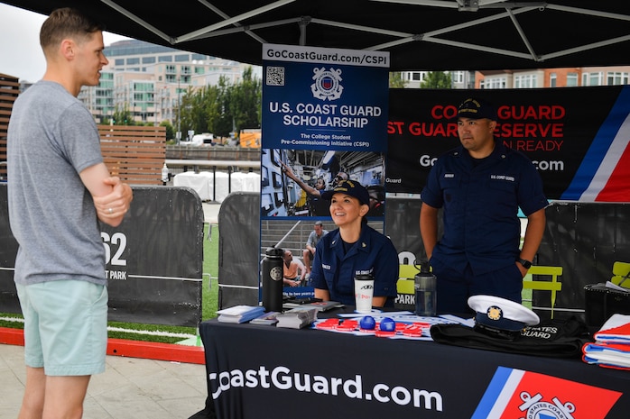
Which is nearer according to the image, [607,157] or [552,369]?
[552,369]

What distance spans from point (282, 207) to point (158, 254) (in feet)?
6.42

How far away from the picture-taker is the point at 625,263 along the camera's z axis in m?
6.05

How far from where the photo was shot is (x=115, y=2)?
4.77 metres

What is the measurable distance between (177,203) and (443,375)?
420 centimetres

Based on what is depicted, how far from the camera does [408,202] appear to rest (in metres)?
6.55

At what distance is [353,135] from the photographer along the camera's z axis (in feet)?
17.5

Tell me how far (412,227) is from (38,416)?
4.49 metres

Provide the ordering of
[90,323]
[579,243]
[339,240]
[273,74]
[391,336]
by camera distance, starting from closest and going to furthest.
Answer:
[90,323] → [391,336] → [339,240] → [273,74] → [579,243]

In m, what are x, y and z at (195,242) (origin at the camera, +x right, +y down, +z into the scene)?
(-1.08, 0.30, 6.52)

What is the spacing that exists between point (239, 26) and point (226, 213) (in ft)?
5.94

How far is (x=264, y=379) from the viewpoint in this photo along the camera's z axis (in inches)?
122

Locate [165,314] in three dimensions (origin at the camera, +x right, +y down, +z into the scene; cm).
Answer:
(-138, 97, 670)

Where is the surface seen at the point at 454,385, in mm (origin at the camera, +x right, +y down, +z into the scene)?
(534, 674, 2768)

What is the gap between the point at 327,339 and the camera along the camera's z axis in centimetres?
297

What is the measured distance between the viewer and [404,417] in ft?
9.37

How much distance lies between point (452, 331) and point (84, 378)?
137 cm

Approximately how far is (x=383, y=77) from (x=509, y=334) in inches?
119

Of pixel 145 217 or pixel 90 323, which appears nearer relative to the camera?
pixel 90 323

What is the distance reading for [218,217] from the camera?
6.55 metres

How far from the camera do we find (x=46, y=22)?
2424 mm

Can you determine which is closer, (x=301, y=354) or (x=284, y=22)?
(x=301, y=354)

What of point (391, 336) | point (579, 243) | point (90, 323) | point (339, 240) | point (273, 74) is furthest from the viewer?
point (579, 243)
